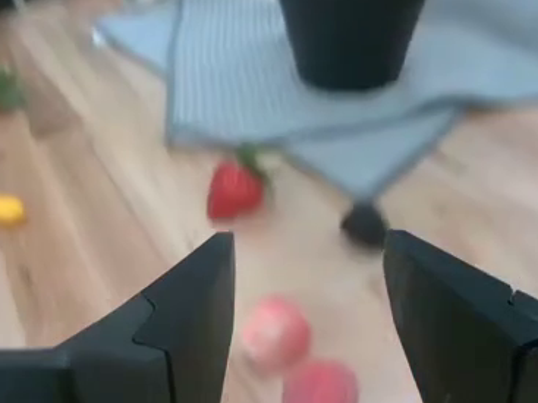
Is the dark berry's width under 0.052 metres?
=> yes
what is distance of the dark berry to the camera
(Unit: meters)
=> 0.248 metres
